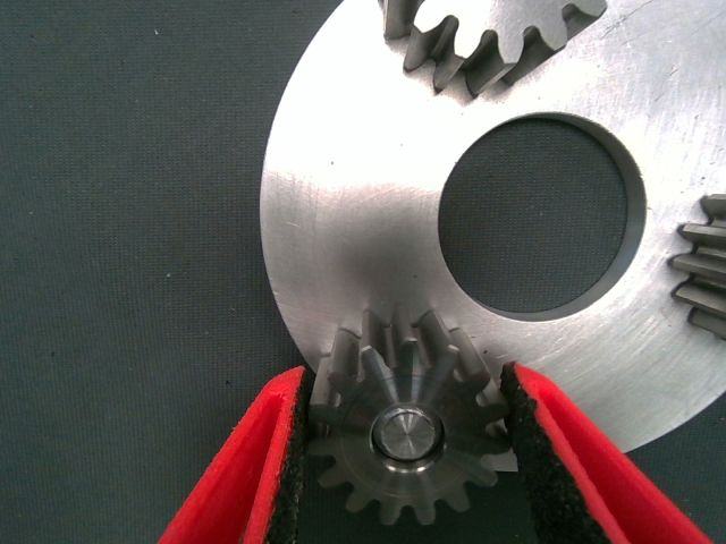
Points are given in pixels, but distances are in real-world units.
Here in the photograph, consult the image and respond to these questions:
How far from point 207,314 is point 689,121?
5.01 inches

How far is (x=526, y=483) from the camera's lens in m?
0.081

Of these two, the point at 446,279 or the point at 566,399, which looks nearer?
the point at 566,399

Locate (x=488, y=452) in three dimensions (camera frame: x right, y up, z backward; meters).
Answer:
(0.024, -0.034, -0.087)

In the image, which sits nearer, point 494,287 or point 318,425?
point 318,425

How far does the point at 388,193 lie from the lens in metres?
0.104

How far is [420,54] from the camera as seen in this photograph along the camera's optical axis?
88 millimetres

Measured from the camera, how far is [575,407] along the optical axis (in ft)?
0.260

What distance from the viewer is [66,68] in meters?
0.104

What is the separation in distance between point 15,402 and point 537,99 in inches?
6.27

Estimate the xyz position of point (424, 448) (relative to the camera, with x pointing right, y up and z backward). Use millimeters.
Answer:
(12, -33, -86)

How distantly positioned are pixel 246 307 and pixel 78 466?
7.1cm

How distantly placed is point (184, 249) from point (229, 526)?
0.229 feet

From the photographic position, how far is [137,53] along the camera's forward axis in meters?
0.104

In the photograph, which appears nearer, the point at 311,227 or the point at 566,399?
the point at 566,399

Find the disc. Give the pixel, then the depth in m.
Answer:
[340,215], 0.105 m

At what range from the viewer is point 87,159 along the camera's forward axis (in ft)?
0.356

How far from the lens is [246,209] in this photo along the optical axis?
11.0 centimetres
